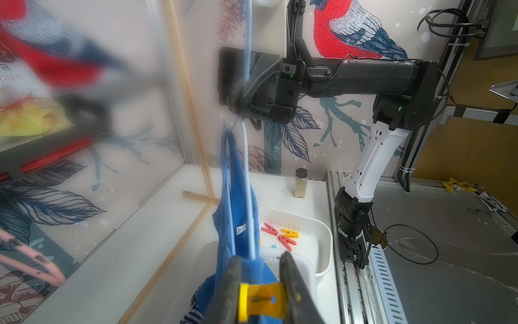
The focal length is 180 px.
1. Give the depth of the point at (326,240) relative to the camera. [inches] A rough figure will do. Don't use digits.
Twenty inches
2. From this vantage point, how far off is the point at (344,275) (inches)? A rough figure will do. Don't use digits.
Nineteen inches
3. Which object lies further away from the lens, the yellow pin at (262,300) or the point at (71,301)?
The point at (71,301)
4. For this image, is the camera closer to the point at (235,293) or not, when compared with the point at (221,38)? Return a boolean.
True
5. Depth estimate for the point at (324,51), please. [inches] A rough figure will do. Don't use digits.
Twenty-five inches
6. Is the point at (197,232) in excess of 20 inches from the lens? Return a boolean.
True
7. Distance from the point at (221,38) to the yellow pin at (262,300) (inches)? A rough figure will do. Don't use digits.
Thirty-two inches
